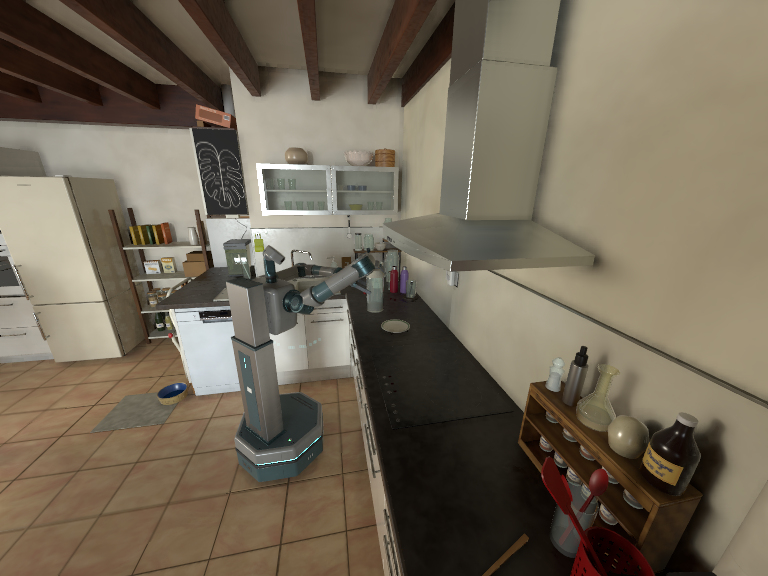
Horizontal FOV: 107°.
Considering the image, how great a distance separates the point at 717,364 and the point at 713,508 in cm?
30.4

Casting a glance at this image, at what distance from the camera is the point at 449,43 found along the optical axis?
1631mm

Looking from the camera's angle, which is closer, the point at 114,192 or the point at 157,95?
the point at 157,95

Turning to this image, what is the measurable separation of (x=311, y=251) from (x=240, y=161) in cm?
100.1

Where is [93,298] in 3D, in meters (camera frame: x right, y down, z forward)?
(-2.880, 0.104, 2.837)

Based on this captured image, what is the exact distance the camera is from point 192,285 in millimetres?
2690

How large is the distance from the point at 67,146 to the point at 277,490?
3.957 metres

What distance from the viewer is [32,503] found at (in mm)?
1682

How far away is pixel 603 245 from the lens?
2.666 feet

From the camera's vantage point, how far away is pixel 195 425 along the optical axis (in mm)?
2249

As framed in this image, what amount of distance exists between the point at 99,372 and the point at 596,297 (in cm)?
412.4

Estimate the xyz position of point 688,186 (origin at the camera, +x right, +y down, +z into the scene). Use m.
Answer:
(0.655, -0.218, 0.616)

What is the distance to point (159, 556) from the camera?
1446 mm

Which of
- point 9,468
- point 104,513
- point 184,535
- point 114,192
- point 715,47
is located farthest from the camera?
point 114,192

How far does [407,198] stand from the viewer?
2.727m

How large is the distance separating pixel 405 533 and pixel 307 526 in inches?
45.73

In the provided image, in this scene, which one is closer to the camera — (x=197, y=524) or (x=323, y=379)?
(x=197, y=524)

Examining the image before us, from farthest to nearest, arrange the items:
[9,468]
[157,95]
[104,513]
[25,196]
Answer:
[157,95]
[25,196]
[9,468]
[104,513]

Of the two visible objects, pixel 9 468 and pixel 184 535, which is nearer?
pixel 184 535

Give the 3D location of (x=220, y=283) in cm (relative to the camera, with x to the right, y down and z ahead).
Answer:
(-157.5, -4.3, 275.6)

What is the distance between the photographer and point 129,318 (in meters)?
3.218

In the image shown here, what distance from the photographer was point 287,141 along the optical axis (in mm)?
2590

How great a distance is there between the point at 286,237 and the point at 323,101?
4.167ft
